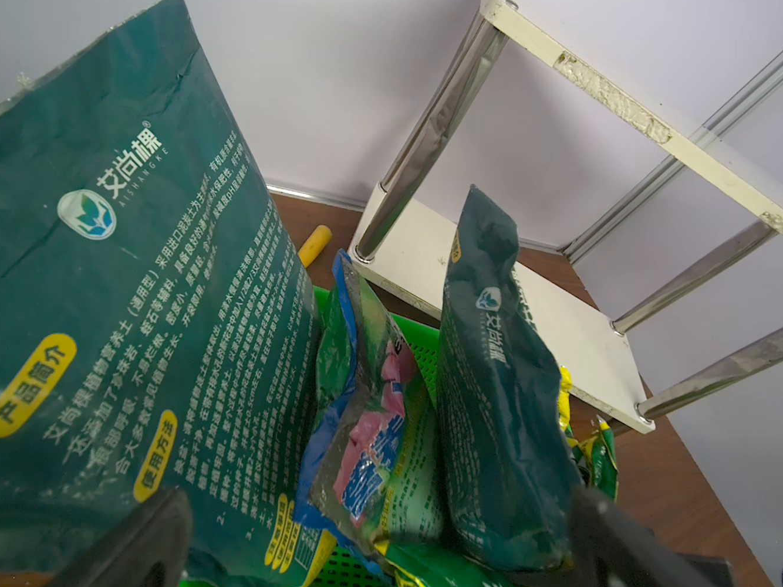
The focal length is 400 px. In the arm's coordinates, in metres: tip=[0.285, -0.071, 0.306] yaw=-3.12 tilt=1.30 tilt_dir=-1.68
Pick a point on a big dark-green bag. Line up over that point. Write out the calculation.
Big dark-green bag: at (83, 286)
Where the gripper would land: (251, 583)
Offset right in the image ≈ -0.088 m
Offset up in the image ≈ 0.055 m
Image right, in the arm's axes = (cos(yaw), sin(yaw)) = (cos(-3.12), sin(-3.12)) = (-1.000, -0.022)
Image up, in the arm's axes = (-sin(yaw), cos(yaw)) = (0.022, -1.000)
Move = offset right × image right + offset up × image up = -0.088 × (-1.000, -0.022) + 0.055 × (0.022, -1.000) = (0.089, -0.053) m
Target = tip + move = (0.285, -0.071) + (0.089, -0.053) = (0.374, -0.124) m
Distance to move = √(0.089² + (-0.053)²) = 0.104 m
Lined up before the move (within 0.02 m)? 0.104 ≥ 0.02, so no
